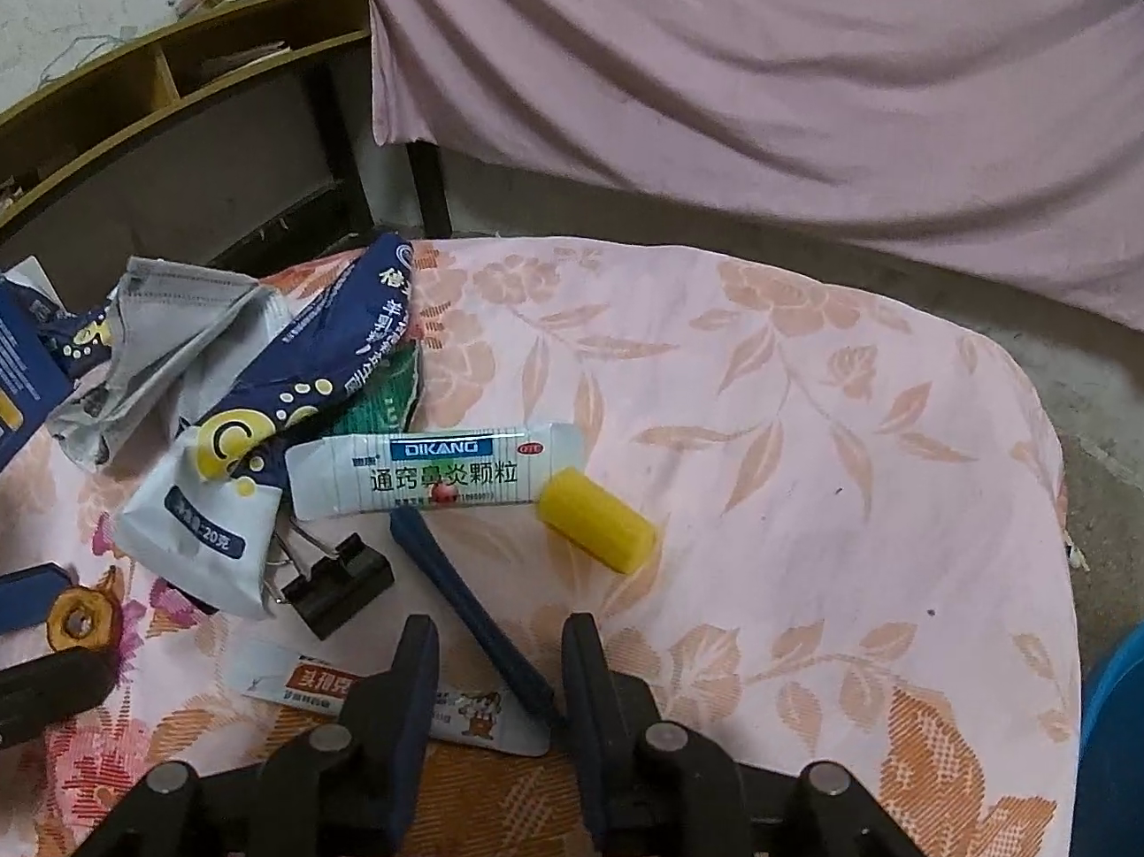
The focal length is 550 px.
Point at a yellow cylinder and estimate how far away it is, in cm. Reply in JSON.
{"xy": [595, 521], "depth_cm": 13.1}
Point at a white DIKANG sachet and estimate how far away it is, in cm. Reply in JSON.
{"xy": [437, 468], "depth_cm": 14.3}
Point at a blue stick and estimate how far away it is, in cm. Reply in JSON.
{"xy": [468, 605], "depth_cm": 12.1}
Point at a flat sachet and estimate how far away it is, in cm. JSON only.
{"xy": [301, 680], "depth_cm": 11.1}
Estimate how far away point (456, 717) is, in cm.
10.4
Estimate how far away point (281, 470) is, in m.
0.136
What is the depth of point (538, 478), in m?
0.149
